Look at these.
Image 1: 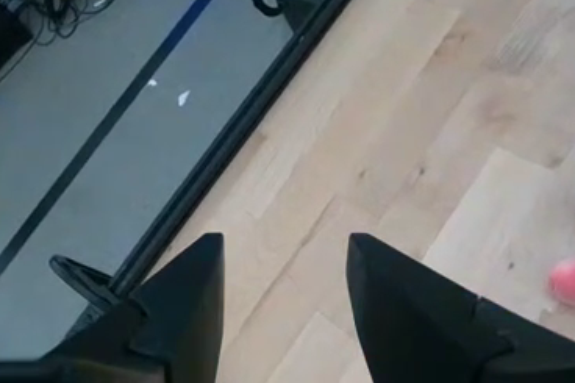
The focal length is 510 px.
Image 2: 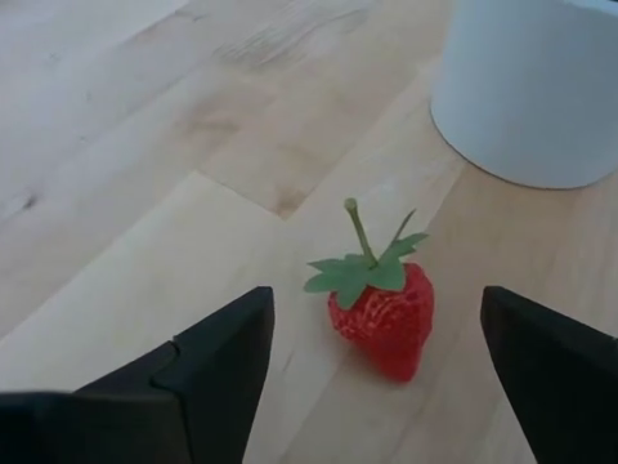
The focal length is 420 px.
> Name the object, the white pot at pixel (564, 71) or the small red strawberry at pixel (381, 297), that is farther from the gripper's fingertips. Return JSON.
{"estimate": "white pot"}
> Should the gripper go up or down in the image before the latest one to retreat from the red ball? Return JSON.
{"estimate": "up"}
